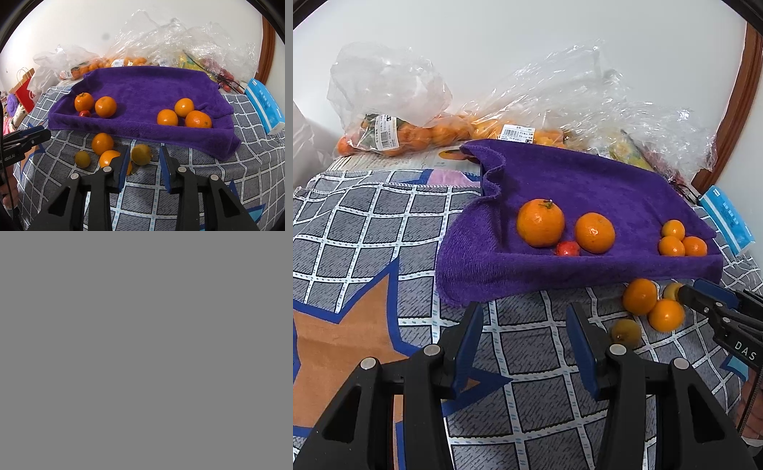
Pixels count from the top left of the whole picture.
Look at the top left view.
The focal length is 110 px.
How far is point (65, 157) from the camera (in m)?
0.142
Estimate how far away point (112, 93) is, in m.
0.248
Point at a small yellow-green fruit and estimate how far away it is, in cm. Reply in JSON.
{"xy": [82, 159], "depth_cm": 12.8}
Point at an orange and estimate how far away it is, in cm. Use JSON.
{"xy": [108, 157], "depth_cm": 12.1}
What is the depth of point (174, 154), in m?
0.144
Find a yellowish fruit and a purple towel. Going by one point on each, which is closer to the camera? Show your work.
Yellowish fruit: pixel (141, 154), depth ~ 12.9 cm
Purple towel: pixel (142, 85), depth ~ 26.3 cm
Comparison: 12.9 < 26.3
Closer to the camera: yellowish fruit
